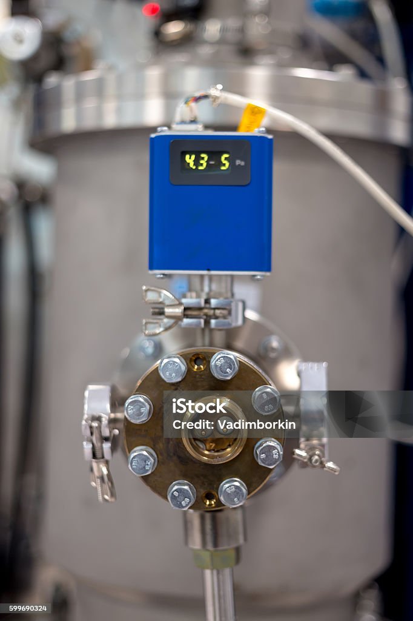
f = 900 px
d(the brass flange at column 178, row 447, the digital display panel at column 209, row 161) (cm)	15.8
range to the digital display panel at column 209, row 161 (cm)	50.2
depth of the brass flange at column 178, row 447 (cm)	48.3
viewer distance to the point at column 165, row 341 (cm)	58.1
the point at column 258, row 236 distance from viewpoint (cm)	50.3
